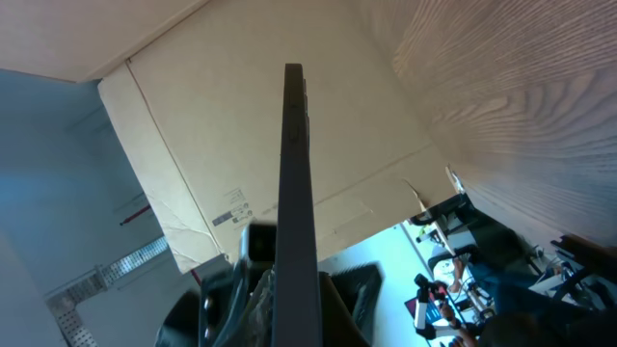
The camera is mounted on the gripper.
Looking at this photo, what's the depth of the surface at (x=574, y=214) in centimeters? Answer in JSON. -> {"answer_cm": 35.0}
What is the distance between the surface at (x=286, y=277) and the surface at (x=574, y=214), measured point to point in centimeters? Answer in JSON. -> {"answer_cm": 42.2}
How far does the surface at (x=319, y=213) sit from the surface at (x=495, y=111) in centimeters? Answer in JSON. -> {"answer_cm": 54.9}
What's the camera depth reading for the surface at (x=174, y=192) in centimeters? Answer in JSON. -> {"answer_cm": 93.1}
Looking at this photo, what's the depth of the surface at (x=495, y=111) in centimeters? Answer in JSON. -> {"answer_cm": 39.1}
